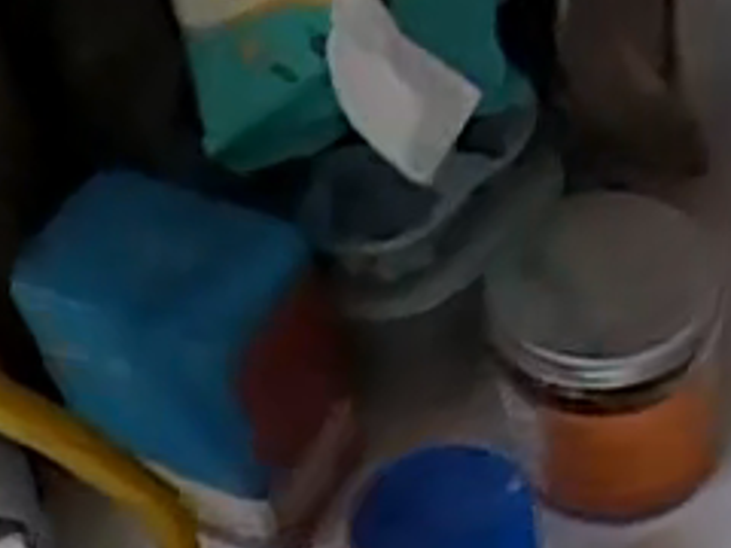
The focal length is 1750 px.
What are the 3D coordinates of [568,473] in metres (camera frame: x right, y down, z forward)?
(0.075, 0.073, 0.647)

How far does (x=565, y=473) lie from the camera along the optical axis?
647 millimetres

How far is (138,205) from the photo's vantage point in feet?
1.97

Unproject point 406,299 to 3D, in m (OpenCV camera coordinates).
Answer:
(0.015, 0.009, 0.648)

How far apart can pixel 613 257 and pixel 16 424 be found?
235 mm

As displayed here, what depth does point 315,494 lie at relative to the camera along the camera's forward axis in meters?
0.66

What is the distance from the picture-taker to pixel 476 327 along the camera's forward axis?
27.29 inches

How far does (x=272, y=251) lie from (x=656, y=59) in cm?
22.5

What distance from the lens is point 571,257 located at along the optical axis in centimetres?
64.1

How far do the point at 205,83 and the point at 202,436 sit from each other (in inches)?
4.81

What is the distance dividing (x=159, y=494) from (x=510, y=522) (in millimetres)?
121

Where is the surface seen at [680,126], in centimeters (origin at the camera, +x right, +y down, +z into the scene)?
(12.5, -5.9, 69.0)

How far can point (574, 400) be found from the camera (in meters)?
0.60

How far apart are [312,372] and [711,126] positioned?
0.19m

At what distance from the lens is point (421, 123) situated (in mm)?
526

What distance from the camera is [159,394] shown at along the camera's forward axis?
60.8 cm

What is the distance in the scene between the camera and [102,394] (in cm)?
62.4
